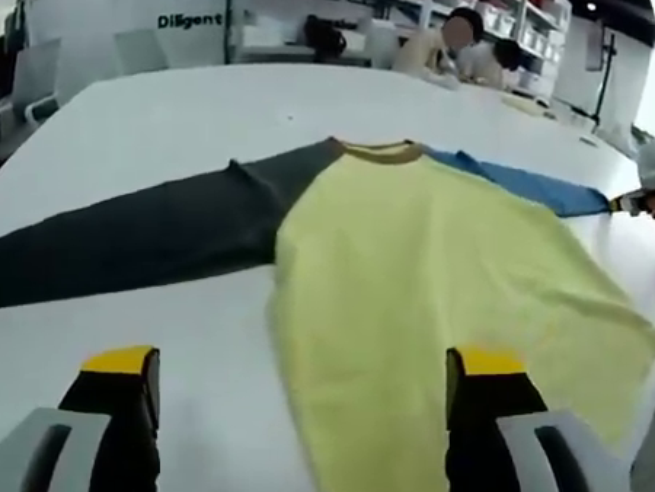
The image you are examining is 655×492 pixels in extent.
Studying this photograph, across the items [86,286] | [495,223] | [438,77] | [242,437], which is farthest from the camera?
[438,77]

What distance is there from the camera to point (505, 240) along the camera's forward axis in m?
0.267

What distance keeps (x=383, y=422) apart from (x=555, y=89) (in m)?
5.549

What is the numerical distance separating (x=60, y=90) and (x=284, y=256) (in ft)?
8.333

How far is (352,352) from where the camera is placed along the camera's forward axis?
165 millimetres

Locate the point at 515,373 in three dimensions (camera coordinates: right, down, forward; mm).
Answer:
(64, 45, 85)

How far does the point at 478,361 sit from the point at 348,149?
0.309 metres

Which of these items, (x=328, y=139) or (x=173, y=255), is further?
(x=328, y=139)

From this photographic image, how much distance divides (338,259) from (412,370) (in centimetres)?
9.3

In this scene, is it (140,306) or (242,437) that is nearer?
(242,437)

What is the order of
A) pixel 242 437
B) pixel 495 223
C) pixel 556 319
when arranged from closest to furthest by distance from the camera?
pixel 242 437 → pixel 556 319 → pixel 495 223

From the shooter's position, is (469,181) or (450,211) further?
(469,181)

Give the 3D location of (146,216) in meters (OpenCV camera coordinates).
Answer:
(-0.150, -0.022, 0.225)

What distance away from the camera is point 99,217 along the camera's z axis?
214mm

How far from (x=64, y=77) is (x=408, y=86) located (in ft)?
7.725

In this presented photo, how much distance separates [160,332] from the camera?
0.515 feet

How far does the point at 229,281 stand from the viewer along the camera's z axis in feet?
0.642

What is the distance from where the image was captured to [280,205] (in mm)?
258

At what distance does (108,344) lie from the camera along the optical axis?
0.462 ft

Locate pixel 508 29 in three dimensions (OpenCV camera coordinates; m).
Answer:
(2.117, -2.336, 2.392)

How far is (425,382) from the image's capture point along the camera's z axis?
0.154m

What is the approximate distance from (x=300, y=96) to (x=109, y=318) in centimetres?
53.8

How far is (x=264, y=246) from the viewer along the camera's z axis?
215 millimetres
